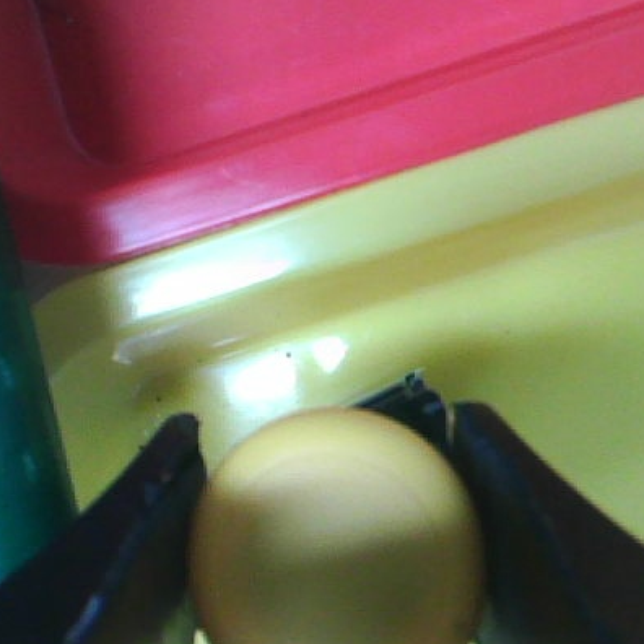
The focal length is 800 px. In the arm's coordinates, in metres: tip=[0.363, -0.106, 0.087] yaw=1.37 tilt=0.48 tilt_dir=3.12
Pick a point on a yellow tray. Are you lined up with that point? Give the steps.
Yellow tray: pixel (622, 274)
Spot straight below the gripper: (342, 474)
Error right in the picture: about 0.059 m
Error up in the picture: about 0.033 m
Picture right, in the arm's axes = (cos(yaw), sin(yaw)) = (cos(1.37), sin(1.37)) = (0.199, 0.980)
Picture up, in the arm's axes = (-sin(yaw), cos(yaw)) = (-0.980, 0.199)
Move = error right * picture right + error up * picture up = 0.059 * (0.199, 0.980) + 0.033 * (-0.980, 0.199) = (-0.021, 0.064) m
Goal = tip + move = (0.363, -0.106) + (-0.021, 0.064) = (0.342, -0.042) m
Distance to move = sqrt((-0.021)^2 + 0.064^2) = 0.067 m
Lined up (within 0.02 m)? 0.067 >= 0.02, so no
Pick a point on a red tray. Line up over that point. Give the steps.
Red tray: pixel (202, 57)
Spot straight below the gripper: (342, 474)
Error right in the picture: about -0.037 m
Error up in the picture: about 0.088 m
Picture right, in the arm's axes = (cos(yaw), sin(yaw)) = (cos(1.37), sin(1.37)) = (0.199, 0.980)
Picture up, in the arm's axes = (-sin(yaw), cos(yaw)) = (-0.980, 0.199)
Move = error right * picture right + error up * picture up = -0.037 * (0.199, 0.980) + 0.088 * (-0.980, 0.199) = (-0.094, -0.019) m
Goal = tip + move = (0.363, -0.106) + (-0.094, -0.019) = (0.269, -0.125) m
Distance to move = sqrt((-0.094)^2 + (-0.019)^2) = 0.096 m
Already lined up (within 0.02 m)? 0.096 >= 0.02, so no
